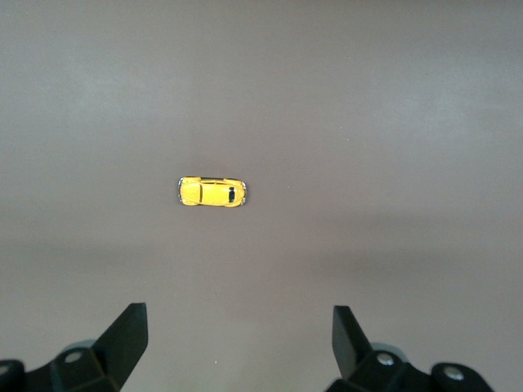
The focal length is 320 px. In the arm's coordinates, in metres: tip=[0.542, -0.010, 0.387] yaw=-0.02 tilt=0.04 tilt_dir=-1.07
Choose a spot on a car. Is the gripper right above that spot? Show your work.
Car: at (197, 191)
Spot straight below the gripper: (250, 198)
Offset right in the image ≈ -0.085 m
Offset up in the image ≈ 0.017 m
Image right, in the arm's axes = (cos(yaw), sin(yaw)) = (cos(-0.02), sin(-0.02)) = (1.000, -0.020)
Image up, in the arm's axes = (-sin(yaw), cos(yaw)) = (0.020, 1.000)
Move = offset right * image right + offset up * image up = -0.085 * (1.000, -0.020) + 0.017 * (0.020, 1.000) = (-0.085, 0.019) m
Goal = tip + move = (0.542, -0.010) + (-0.085, 0.019) = (0.457, 0.009) m
Distance to move = sqrt((-0.085)^2 + 0.019^2) = 0.087 m
Lined up (within 0.02 m)? 0.087 >= 0.02, so no
